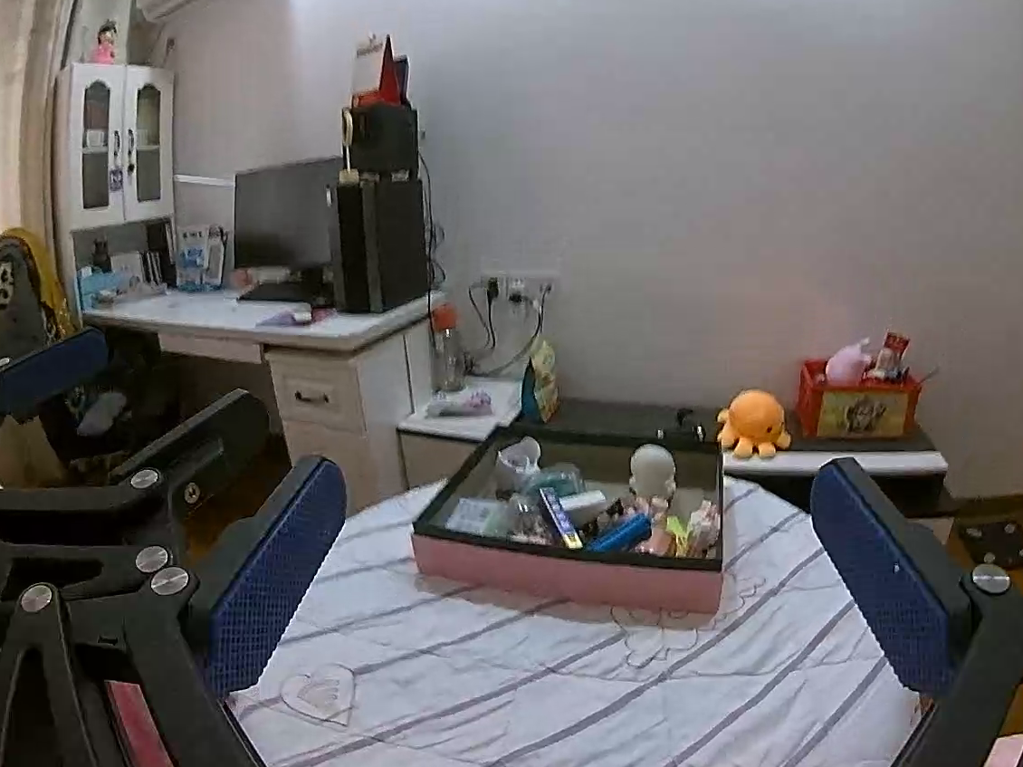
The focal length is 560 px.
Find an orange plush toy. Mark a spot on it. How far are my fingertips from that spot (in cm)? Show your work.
Where the fingertips would meet: pixel (578, 457), depth ≈ 12.9 cm
Orange plush toy: pixel (754, 425), depth ≈ 129.7 cm
Ahead = object depth - fingertip depth = 129.7 - 12.9 = 116.8 cm
Right of the fingertips ≈ 44.0 cm
Down from the fingertips ≈ 26.1 cm
Distance = sqrt(ahead^2 + right^2 + down^2) = sqrt(116.8^2 + 44.0^2 + 26.1^2) = 127.5 cm
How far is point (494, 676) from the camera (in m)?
0.344
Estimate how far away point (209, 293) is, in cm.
183.8
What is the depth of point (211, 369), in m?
2.145
